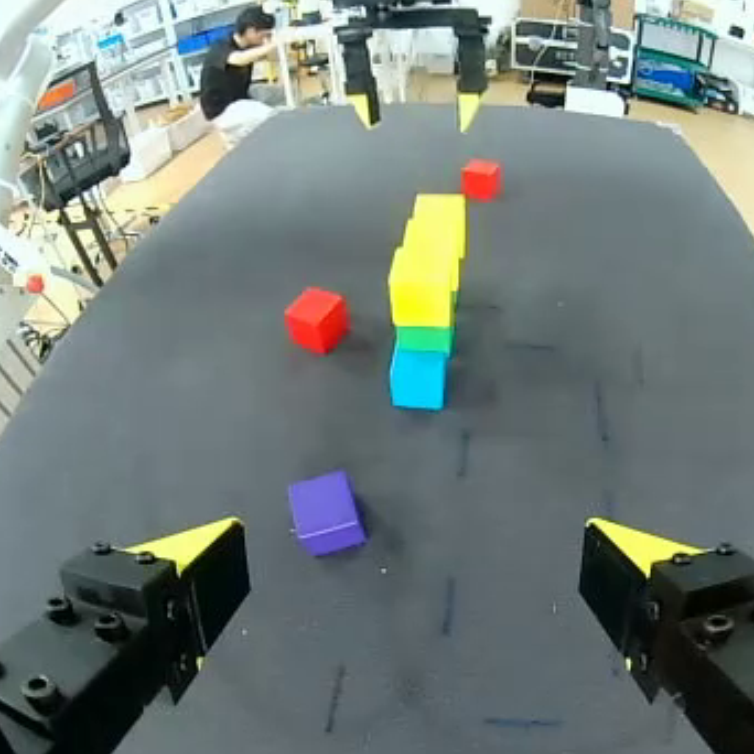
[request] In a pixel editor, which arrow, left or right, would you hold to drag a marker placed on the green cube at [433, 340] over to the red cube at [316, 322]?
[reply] left
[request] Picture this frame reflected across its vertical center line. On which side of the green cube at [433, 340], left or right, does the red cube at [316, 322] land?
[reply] right
